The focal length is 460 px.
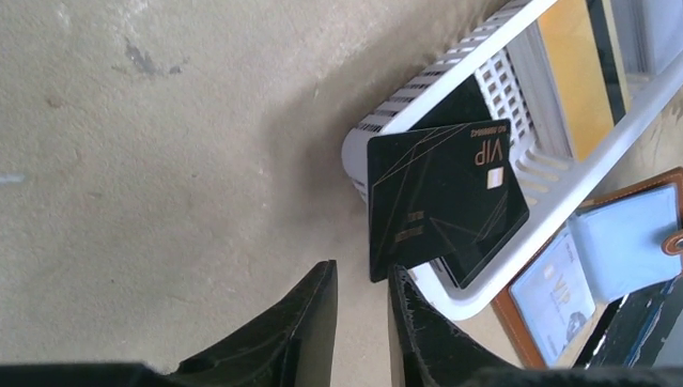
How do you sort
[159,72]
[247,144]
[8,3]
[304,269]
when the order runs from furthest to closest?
[304,269] → [247,144] → [159,72] → [8,3]

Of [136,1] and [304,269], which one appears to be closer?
[136,1]

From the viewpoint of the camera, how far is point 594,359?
14.24 inches

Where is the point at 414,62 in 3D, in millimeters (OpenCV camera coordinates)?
(34, -60, 209)

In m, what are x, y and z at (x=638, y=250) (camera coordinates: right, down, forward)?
(0.205, 0.040, 0.297)

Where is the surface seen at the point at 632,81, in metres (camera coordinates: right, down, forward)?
(0.172, -0.066, 0.256)

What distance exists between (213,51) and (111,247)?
76mm

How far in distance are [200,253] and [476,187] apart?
4.55 inches

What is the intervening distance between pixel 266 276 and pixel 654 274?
0.28 meters

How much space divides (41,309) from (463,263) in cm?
16.1

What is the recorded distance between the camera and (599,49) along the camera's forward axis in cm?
22.1

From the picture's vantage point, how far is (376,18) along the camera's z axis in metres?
0.19

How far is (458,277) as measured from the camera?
0.21 m

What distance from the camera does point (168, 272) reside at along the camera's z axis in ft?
0.58

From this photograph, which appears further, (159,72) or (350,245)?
(350,245)

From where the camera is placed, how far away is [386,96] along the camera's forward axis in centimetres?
20.6

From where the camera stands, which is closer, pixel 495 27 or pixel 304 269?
pixel 495 27

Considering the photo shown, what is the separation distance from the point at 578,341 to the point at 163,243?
0.32 meters

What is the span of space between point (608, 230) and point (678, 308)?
0.22 m

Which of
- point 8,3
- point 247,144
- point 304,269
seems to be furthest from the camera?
point 304,269

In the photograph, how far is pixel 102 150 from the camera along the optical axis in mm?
157

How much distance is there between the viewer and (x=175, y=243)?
0.18 metres

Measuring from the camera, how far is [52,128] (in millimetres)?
150
